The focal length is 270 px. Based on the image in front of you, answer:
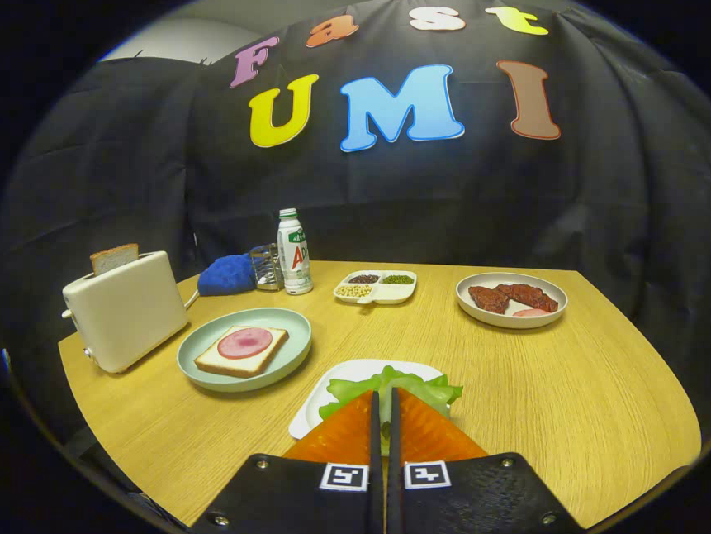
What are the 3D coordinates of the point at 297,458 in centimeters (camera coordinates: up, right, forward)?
(-7.6, -2.3, 7.1)

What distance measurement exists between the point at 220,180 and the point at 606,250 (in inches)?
53.00

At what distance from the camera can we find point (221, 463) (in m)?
0.162

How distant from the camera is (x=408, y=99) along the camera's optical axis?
59.8cm

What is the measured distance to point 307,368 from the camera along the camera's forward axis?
0.323 m

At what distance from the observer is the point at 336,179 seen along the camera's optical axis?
765 millimetres

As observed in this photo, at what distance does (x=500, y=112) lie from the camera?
1.704 feet

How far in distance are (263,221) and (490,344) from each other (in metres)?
0.847

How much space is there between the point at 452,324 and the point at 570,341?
0.191 metres

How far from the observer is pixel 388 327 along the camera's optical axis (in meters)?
0.412

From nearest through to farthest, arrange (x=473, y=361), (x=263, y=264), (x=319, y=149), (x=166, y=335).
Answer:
(x=473, y=361) → (x=166, y=335) → (x=263, y=264) → (x=319, y=149)

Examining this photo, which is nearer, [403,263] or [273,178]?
[403,263]

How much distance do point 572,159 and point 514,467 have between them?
2.595 feet

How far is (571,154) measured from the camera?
48.3 centimetres

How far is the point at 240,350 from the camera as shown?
326mm

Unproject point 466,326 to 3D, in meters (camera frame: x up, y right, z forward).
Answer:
(-0.104, 0.168, 0.378)

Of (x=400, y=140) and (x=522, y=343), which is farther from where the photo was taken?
(x=400, y=140)

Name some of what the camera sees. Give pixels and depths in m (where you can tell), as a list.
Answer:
- bread slice (115,259)
- white bottle (295,250): 0.569 m
- blue cloth (227,275): 0.619 m
- small metal rack (266,267): 0.630 m
- cream toaster (124,308)
- white tray (347,373): 0.289 m
